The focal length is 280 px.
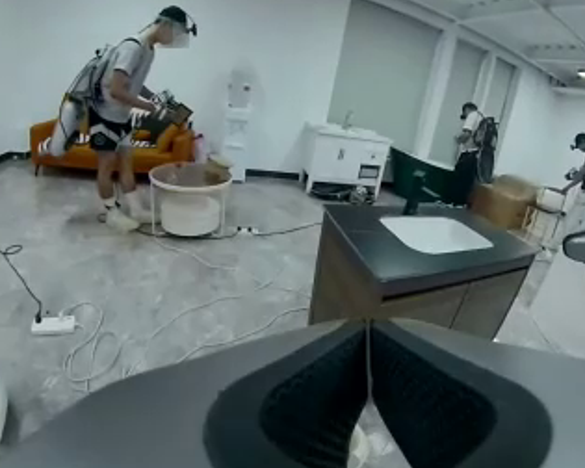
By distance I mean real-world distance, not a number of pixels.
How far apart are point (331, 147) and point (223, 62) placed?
1.616m

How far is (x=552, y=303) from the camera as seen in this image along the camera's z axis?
140.4 cm

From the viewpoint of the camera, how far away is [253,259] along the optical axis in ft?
6.692

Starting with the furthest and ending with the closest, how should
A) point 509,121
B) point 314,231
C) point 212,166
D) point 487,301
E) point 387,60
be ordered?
point 509,121 → point 387,60 → point 314,231 → point 212,166 → point 487,301

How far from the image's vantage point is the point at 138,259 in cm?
185.5

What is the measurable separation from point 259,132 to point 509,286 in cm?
313.1

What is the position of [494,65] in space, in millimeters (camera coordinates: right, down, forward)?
(3339, -2827, 3357)

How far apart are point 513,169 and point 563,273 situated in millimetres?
4251

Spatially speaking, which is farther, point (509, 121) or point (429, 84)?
point (509, 121)

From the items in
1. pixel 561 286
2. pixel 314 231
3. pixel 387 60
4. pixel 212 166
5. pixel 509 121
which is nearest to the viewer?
pixel 561 286

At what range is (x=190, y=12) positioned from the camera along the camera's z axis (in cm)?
259.2

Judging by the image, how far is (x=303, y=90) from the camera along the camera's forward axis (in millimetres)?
3176

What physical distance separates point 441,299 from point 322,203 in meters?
2.382

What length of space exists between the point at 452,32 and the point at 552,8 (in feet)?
5.477

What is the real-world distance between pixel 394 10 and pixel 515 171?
399.9 centimetres

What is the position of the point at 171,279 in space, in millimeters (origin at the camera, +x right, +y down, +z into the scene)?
(-733, 283, 1739)

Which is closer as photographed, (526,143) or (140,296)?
(140,296)

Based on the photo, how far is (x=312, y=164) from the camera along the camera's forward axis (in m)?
3.185

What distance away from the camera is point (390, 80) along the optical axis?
10.831ft

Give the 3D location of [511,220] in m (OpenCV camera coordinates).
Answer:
(2.945, -0.092, 3.069)

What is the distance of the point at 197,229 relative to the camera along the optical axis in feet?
6.911

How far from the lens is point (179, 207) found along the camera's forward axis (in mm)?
2034

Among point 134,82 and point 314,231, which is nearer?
point 134,82
